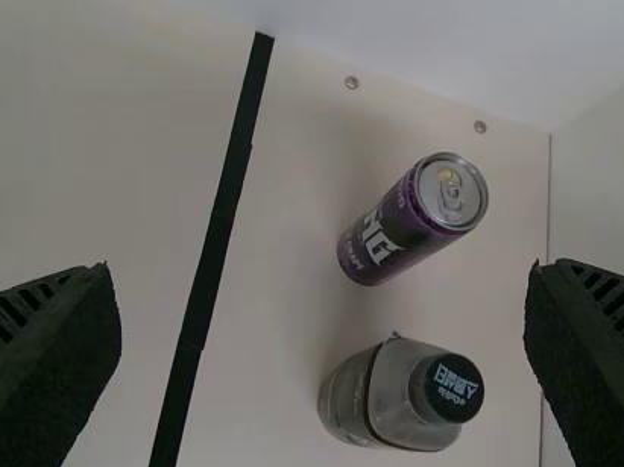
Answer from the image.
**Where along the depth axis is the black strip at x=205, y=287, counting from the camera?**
470 mm

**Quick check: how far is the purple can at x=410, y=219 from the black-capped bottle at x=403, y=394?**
111 mm

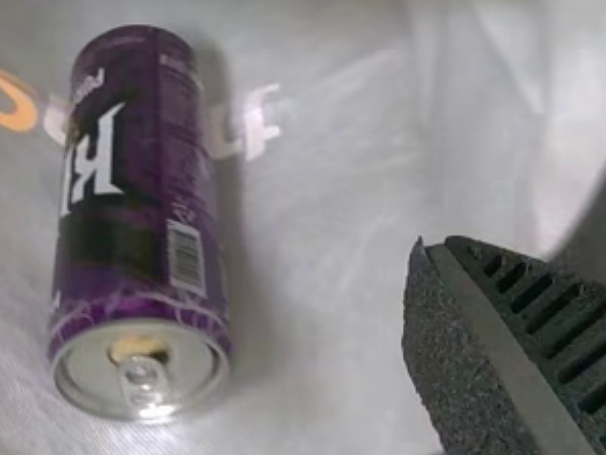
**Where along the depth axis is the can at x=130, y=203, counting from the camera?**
265 mm

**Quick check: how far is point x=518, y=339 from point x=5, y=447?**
201 mm

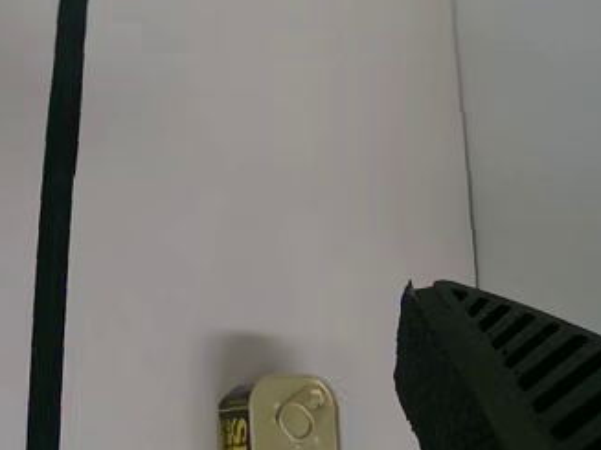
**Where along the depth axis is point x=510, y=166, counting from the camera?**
549 mm

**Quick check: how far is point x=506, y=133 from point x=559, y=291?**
128 mm

